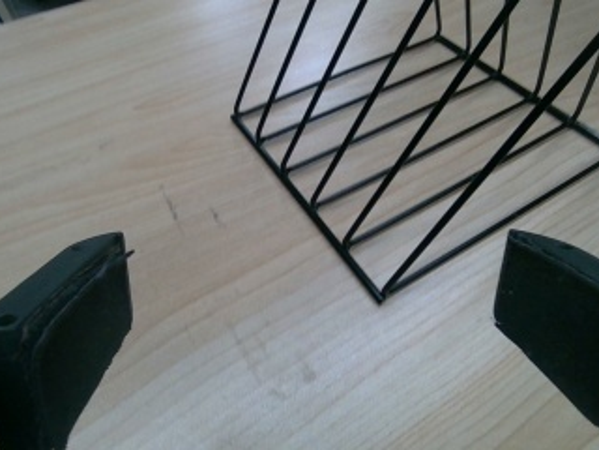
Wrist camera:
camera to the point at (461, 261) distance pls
Roughly 22.0 centimetres.
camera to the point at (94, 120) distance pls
Roughly 27.5 centimetres.
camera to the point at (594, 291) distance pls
Roughly 7.1 centimetres.
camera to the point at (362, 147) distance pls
Roughly 26.5 centimetres.
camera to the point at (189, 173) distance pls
Roughly 25.0 centimetres.
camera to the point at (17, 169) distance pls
Roughly 24.8 centimetres.
